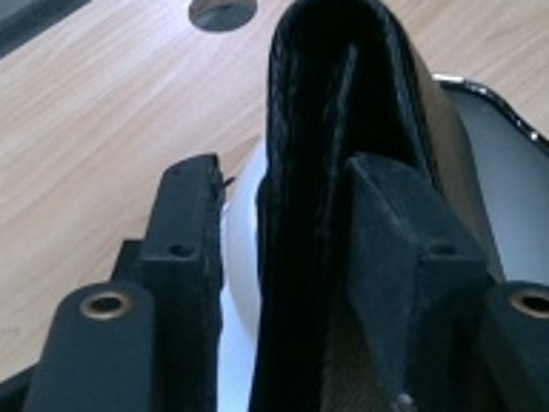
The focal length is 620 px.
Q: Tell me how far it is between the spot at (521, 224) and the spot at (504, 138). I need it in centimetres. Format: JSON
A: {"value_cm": 3.7}
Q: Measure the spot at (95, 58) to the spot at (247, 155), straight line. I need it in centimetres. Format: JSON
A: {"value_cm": 13.7}
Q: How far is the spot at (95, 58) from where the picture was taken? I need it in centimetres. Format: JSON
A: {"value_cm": 41.1}
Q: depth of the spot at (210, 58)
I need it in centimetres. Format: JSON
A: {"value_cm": 40.5}
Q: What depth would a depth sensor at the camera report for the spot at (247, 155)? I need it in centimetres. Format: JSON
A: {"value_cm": 36.1}
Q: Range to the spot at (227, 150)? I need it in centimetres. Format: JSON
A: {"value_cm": 36.4}
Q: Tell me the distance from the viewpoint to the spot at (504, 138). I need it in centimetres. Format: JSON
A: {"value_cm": 25.2}
